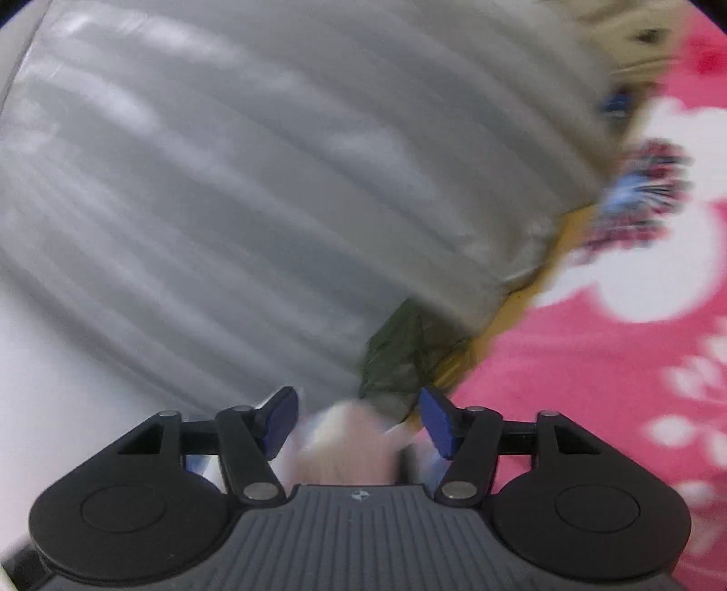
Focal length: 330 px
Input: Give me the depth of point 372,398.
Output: 1070 millimetres, roughly.
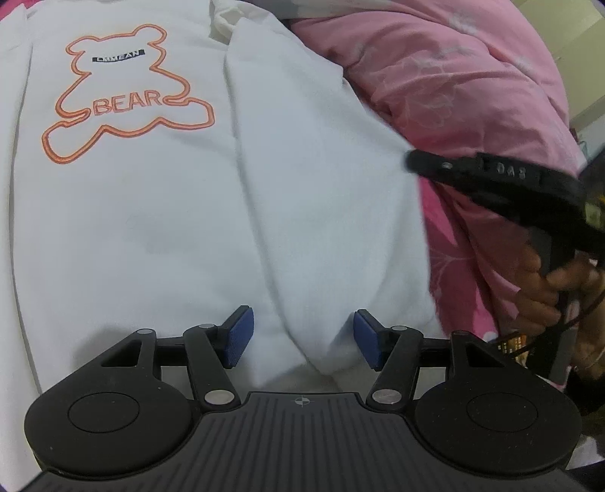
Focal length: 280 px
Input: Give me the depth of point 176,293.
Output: 130 millimetres, roughly.
